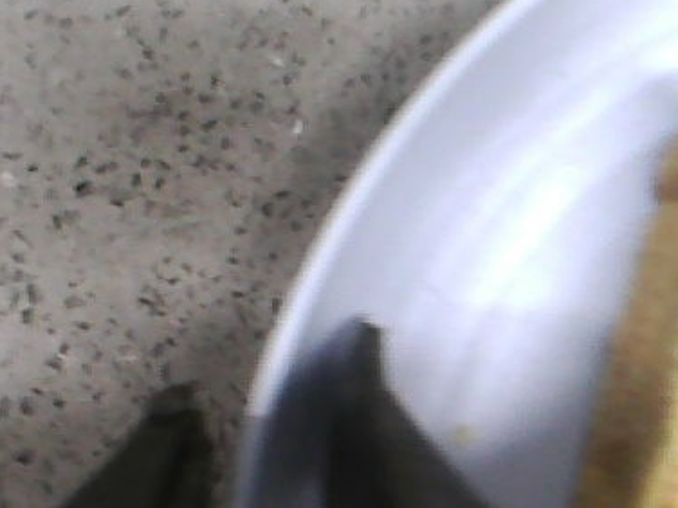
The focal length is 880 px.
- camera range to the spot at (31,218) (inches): 5.5
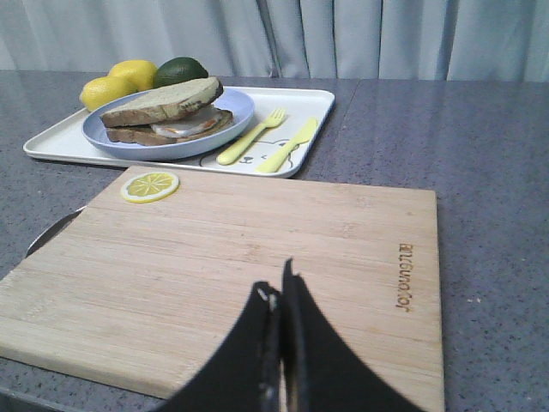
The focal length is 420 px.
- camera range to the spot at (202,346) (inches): 10.6
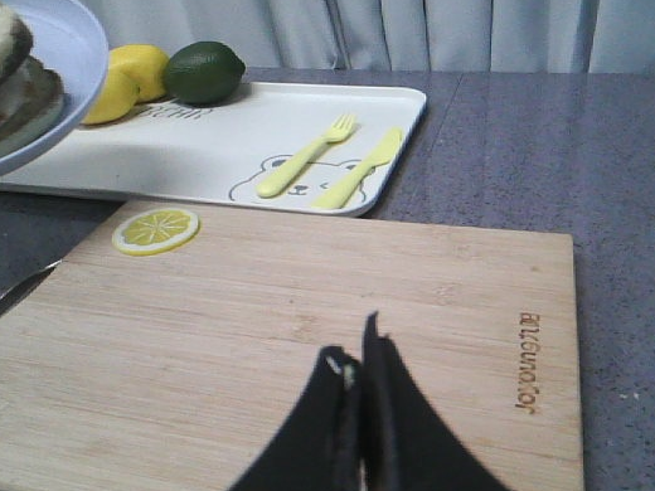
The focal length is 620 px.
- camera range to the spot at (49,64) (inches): 17.7
